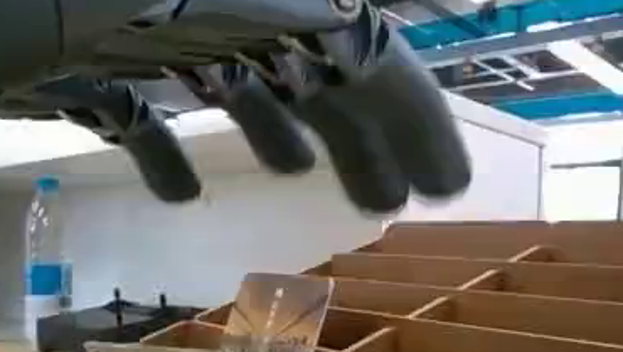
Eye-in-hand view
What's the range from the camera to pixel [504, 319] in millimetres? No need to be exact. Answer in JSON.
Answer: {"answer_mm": 228}
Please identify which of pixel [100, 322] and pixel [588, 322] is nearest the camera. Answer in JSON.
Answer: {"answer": "pixel [588, 322]"}
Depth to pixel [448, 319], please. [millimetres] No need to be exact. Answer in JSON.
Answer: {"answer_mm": 240}
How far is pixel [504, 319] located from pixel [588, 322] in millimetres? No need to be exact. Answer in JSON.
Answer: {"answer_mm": 28}
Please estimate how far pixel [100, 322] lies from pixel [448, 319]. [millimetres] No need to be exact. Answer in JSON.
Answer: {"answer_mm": 721}
